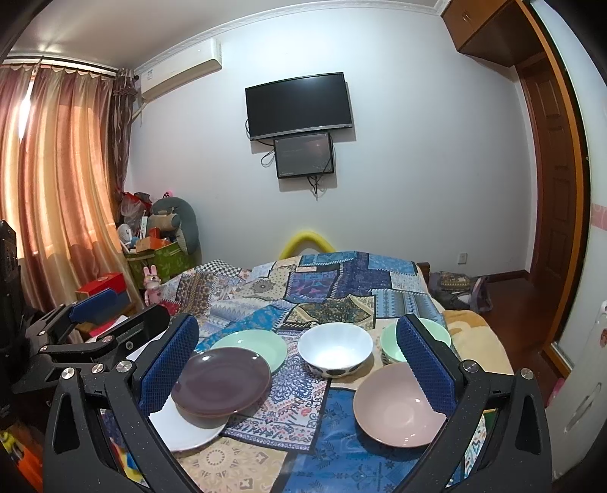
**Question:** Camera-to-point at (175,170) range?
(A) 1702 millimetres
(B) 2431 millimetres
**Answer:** A

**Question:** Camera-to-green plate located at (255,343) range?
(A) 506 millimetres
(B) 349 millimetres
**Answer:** A

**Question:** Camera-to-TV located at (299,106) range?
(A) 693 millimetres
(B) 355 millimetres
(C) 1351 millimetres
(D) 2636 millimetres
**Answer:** C

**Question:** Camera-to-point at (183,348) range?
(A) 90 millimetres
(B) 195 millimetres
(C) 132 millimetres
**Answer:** A

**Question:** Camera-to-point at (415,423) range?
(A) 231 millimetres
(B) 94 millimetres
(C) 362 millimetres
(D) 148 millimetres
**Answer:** A

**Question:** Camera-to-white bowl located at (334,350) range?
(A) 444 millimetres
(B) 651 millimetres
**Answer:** A

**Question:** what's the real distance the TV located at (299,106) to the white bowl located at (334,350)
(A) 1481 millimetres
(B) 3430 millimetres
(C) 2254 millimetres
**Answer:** A

